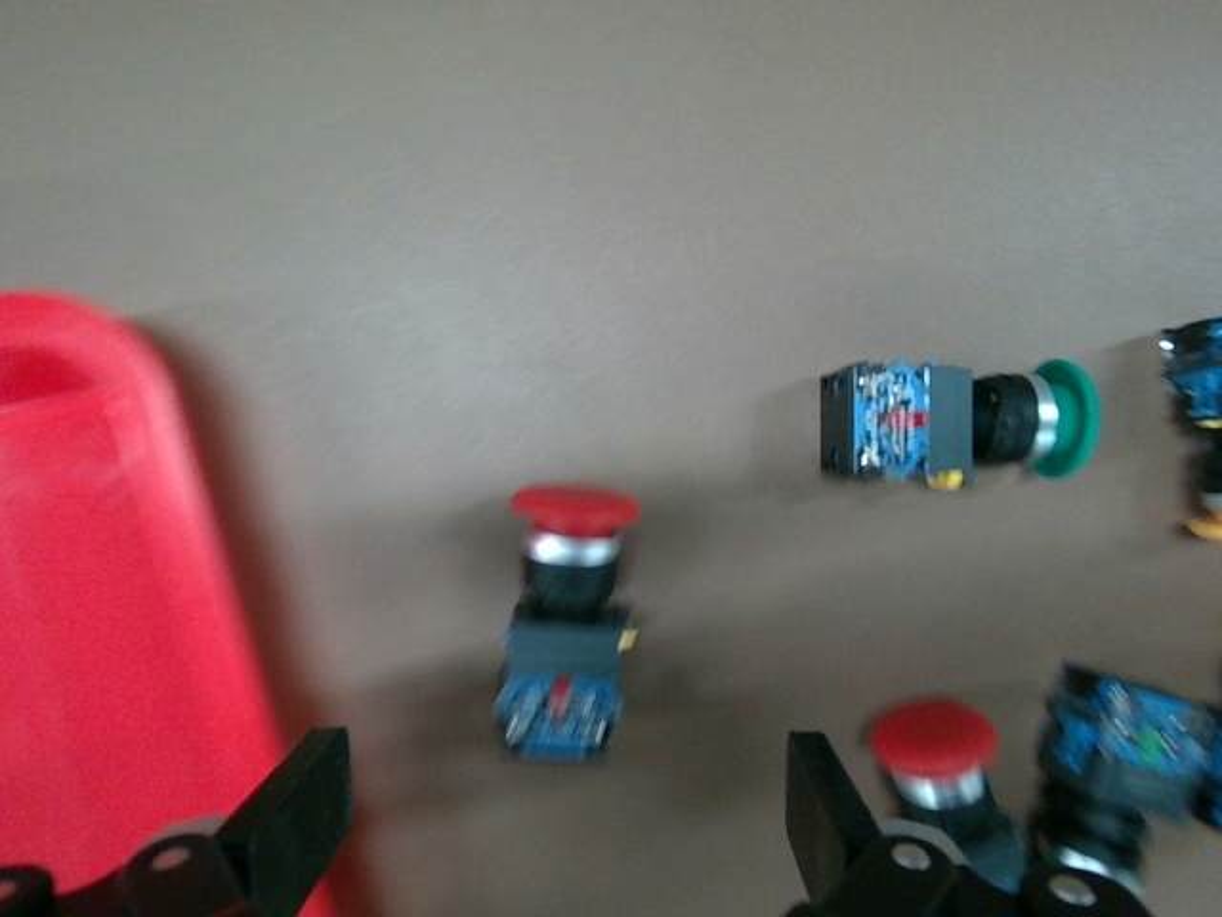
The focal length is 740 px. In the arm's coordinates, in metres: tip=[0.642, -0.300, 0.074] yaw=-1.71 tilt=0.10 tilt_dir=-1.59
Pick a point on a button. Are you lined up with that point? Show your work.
Button: at (569, 621)
Where the gripper would land: (563, 661)
Gap right in the picture ≈ 0.003 m
Gap up in the picture ≈ 0.010 m
Picture right, in the arm's axes = (cos(yaw), sin(yaw)) = (cos(-1.71), sin(-1.71)) = (-0.139, -0.990)
Picture up, in the arm's axes = (-sin(yaw), cos(yaw)) = (0.990, -0.139)
Move = gap right × picture right + gap up × picture up = 0.003 × (-0.139, -0.990) + 0.010 × (0.990, -0.139) = (0.009, -0.004) m
Target = tip + move = (0.642, -0.300) + (0.009, -0.004) = (0.651, -0.304) m
Distance to move = √(0.009² + (-0.004)²) = 0.010 m
Lined up (within 0.02 m)? 0.010 < 0.02, so yes
